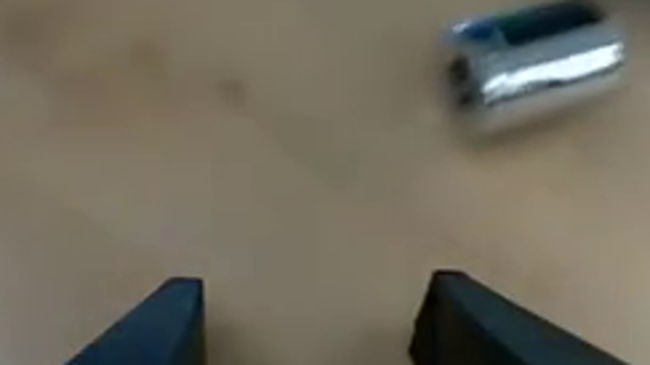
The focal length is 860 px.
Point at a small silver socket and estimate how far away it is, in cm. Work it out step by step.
Position in the image: (534, 57)
Endpoints: (449, 87), (618, 30)
Size in the image = √((618 − 449)² + (87 − 30)²) = 178 px
Physical size ≈ 2.6 cm
Depth = focal length × physical size / size in the image = 860 × 2.6 / 178 = 12.6 cm
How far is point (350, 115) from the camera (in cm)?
13.0
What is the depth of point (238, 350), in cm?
11.0
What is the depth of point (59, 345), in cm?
11.1
